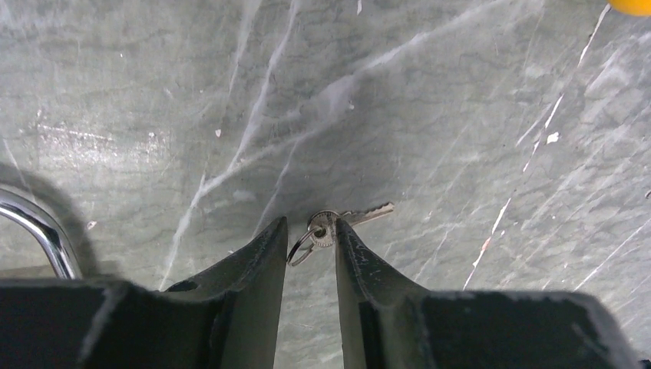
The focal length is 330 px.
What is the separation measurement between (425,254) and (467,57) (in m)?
0.11

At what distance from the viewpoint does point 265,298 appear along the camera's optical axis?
0.09 meters

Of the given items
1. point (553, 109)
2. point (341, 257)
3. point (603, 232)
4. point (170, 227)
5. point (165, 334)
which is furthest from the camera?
point (603, 232)

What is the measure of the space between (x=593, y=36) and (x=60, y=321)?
0.20 meters

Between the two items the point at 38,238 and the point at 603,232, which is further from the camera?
the point at 603,232

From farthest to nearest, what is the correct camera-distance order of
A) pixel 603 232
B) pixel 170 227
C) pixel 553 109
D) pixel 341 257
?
pixel 603 232 → pixel 553 109 → pixel 170 227 → pixel 341 257

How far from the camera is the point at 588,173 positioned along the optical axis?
0.626 feet

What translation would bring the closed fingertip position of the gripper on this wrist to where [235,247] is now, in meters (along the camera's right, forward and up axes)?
(-0.035, 0.002, -0.010)

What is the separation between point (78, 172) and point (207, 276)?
0.07m

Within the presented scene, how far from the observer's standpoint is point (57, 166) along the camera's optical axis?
11.4cm

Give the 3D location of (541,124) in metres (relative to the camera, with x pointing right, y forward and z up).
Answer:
(0.107, 0.163, 0.031)

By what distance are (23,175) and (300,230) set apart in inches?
4.13

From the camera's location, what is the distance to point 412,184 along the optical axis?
16.0 cm

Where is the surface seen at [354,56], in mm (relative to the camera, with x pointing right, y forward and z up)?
(11, 122, 48)

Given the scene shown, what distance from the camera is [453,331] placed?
32mm

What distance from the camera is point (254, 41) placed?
111 millimetres

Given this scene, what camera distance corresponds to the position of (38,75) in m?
0.10

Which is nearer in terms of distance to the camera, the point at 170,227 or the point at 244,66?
the point at 244,66

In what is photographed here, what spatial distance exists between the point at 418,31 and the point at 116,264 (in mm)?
155

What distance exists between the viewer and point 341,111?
0.433ft

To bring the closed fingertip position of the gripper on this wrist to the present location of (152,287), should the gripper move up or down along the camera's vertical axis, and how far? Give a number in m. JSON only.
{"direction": "down", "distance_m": 0.028}

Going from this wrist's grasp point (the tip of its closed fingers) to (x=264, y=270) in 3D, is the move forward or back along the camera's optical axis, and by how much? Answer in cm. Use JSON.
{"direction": "back", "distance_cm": 5.9}

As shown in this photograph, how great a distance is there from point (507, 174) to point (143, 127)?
171mm

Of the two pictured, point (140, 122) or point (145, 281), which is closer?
point (140, 122)

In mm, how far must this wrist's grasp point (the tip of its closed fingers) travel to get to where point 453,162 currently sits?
75

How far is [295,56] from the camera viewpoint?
4.60 inches

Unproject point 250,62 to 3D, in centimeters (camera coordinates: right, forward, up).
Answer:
(-2.6, 11.4, 4.3)
